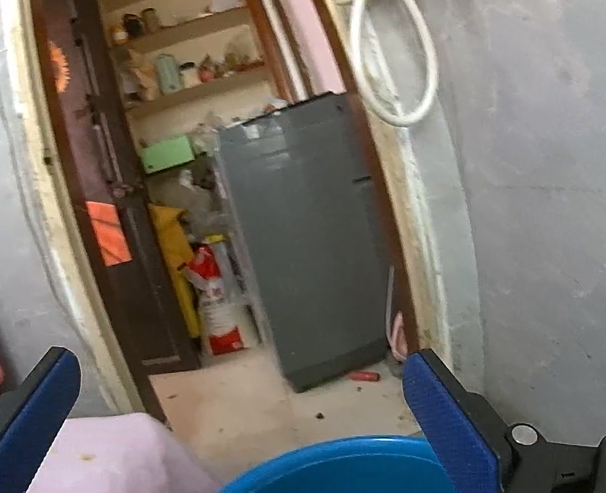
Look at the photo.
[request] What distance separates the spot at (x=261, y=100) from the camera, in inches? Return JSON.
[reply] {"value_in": 78.6}
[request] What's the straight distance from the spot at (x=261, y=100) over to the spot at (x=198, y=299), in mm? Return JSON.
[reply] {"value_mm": 1104}
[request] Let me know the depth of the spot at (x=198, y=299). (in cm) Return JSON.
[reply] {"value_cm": 166.1}
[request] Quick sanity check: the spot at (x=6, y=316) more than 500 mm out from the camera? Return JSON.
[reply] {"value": true}
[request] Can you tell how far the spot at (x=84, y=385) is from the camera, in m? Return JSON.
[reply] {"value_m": 0.715}
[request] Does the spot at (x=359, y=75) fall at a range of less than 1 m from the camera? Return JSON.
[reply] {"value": true}
